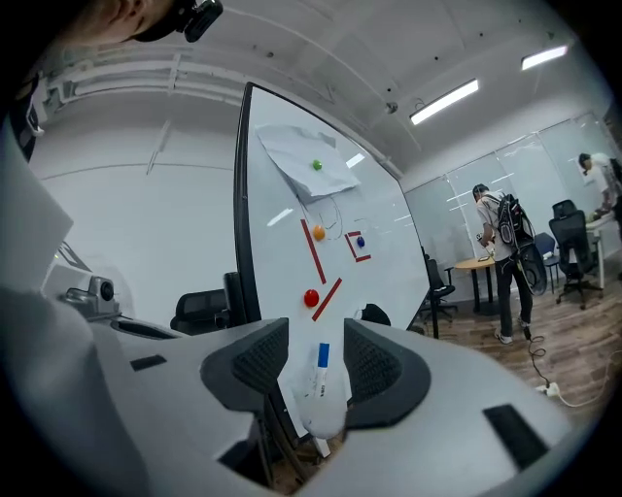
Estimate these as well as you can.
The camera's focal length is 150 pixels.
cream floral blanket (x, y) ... Can't see any cream floral blanket.
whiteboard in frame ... Y.
